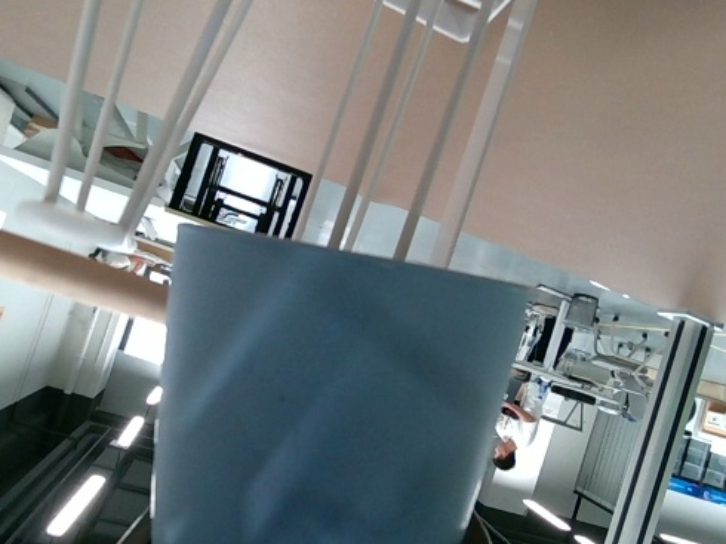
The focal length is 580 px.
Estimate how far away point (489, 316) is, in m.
0.103
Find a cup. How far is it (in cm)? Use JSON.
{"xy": [328, 448], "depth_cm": 10.1}
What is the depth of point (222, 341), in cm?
10.0
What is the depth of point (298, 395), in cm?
9.9
